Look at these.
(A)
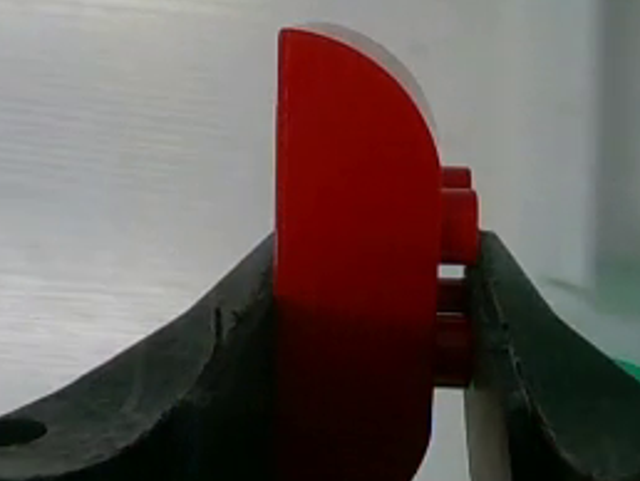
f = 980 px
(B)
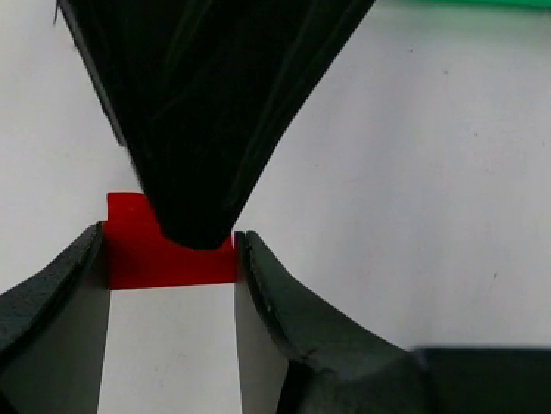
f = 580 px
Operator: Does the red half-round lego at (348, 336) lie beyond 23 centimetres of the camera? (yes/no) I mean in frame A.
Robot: No
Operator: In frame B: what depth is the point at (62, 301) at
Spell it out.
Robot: Nine centimetres
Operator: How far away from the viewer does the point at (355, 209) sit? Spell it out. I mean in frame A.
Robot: Eleven centimetres
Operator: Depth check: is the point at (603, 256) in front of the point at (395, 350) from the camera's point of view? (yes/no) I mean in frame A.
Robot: No
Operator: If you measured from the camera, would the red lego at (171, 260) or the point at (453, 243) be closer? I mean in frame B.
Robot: The red lego at (171, 260)
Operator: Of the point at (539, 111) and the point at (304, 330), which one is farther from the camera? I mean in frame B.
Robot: The point at (539, 111)
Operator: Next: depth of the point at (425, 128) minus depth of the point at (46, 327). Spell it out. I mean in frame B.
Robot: Thirty-six centimetres
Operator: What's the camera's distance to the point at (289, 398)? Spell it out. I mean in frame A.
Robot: Twelve centimetres
